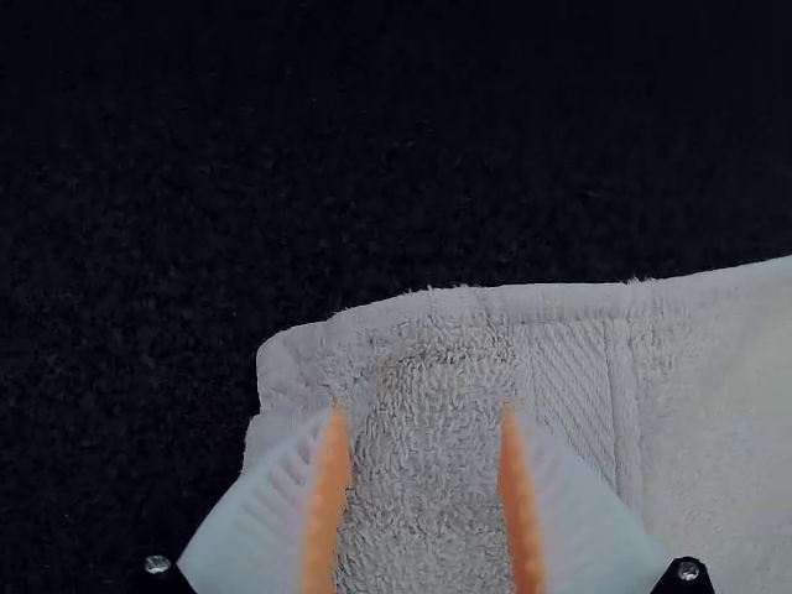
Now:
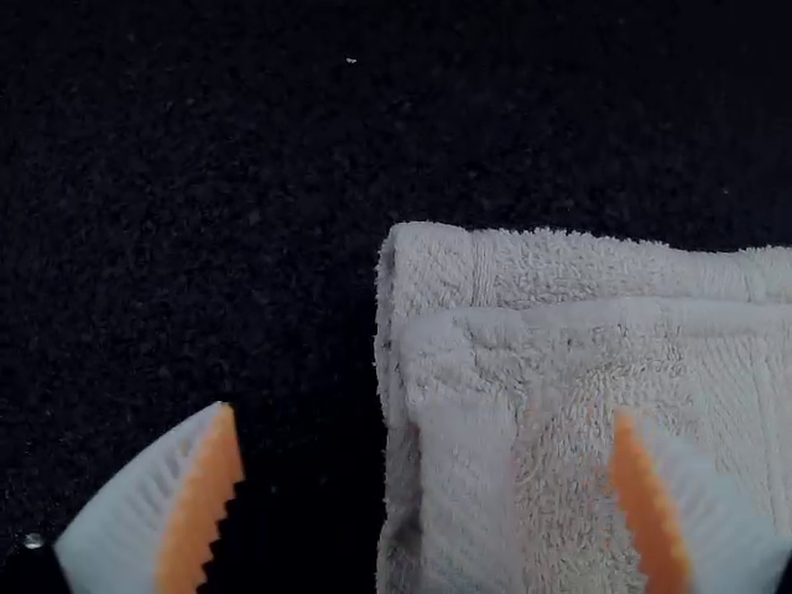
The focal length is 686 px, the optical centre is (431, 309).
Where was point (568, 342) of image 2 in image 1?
moved
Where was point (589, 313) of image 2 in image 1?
moved
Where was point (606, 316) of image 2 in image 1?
moved
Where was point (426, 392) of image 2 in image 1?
moved
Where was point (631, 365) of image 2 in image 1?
moved
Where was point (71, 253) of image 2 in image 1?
out of view
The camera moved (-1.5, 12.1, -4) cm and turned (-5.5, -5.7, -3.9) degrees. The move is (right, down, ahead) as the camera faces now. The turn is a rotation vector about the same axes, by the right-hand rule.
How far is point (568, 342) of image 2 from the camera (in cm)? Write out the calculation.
Same point in image 1: it moved, so can't triangulate
Depth: about 13.2 cm
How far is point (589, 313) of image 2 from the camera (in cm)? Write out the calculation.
Same point in image 1: it moved, so can't triangulate
Depth: about 13.6 cm
